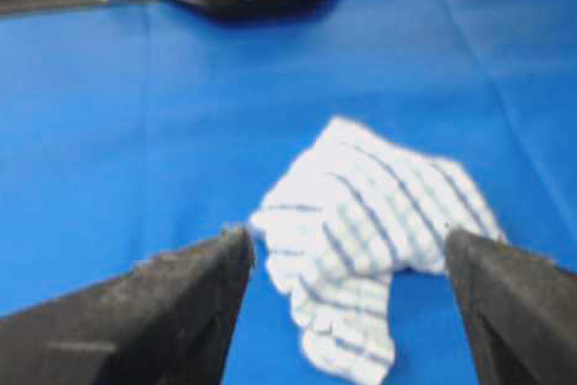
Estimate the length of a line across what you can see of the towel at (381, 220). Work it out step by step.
Physical size ~ 13.1 cm
Endpoints: (295, 322), (435, 157)
Size in pixels = sqrt((435 - 295)**2 + (322 - 157)**2) = 216 px
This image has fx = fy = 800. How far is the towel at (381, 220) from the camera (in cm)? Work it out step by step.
Distance = focal length * physical size / size in pixels = 800 * 13.1 / 216 = 48.5 cm
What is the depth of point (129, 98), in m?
0.665
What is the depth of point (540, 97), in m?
0.648
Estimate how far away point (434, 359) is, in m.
0.440
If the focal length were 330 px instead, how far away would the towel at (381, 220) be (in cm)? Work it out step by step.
Distance = focal length * physical size / size in pixels = 330 * 13.1 / 216 = 20.0 cm
